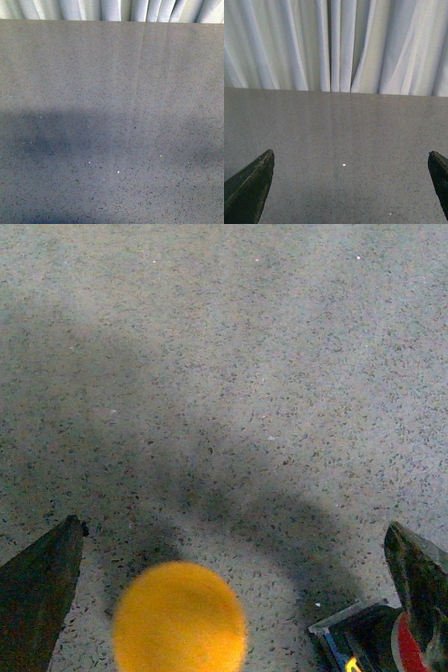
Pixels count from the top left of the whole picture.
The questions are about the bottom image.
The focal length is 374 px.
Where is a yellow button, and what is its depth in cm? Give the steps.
Pixel: (179, 616)
Endpoints: (114, 616), (244, 616)
Apparent span = 244 - 114 = 130 px
Real span ≈ 3.8 cm
Depth = focal length * real span / apparent span = 374 * 3.8 / 130 = 10.9 cm
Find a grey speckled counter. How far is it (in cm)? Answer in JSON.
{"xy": [272, 335], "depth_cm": 26.1}
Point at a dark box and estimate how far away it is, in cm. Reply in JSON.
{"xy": [361, 639], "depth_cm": 14.0}
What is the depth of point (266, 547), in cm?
18.8
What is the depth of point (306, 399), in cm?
23.6
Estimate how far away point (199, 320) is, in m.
0.261
